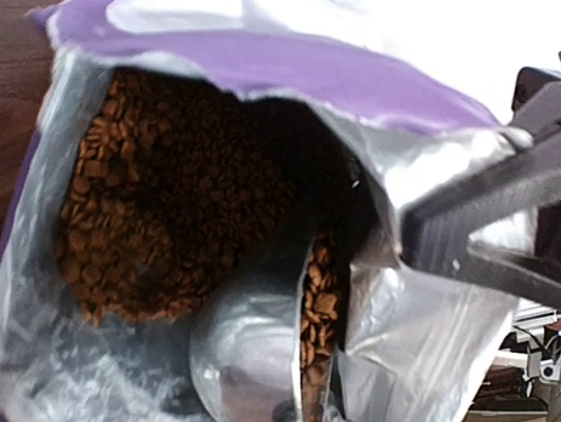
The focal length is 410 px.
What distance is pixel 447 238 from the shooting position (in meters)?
0.087

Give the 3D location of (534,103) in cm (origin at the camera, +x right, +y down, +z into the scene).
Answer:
(7.8, -3.4, 10.6)

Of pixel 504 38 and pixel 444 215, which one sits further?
pixel 504 38

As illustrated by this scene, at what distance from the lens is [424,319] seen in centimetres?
12.7

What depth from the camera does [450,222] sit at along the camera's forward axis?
8.5 cm

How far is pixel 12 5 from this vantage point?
0.166 m

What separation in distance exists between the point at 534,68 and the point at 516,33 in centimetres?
56.6

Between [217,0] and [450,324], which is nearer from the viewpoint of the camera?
[217,0]

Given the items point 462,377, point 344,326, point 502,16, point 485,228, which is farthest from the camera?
point 502,16

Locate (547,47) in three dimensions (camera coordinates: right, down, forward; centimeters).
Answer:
(43.7, -27.9, 54.3)

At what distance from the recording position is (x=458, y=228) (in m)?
0.086

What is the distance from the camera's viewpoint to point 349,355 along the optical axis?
0.144 m

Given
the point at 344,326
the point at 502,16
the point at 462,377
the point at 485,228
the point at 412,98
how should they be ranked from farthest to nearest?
the point at 502,16 > the point at 344,326 > the point at 462,377 > the point at 485,228 > the point at 412,98

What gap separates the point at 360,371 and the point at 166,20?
13.1cm

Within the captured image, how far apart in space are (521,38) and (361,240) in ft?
2.052

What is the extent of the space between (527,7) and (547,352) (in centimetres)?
70.3

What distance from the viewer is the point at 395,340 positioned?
0.132 meters

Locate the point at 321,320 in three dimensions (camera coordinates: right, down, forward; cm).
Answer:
(1.5, 3.9, 14.2)

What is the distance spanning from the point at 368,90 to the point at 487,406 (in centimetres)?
375.6

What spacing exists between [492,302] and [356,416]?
2.77 inches

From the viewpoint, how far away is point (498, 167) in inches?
3.44

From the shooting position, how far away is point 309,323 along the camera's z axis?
0.454 feet

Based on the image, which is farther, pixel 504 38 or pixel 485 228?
pixel 504 38
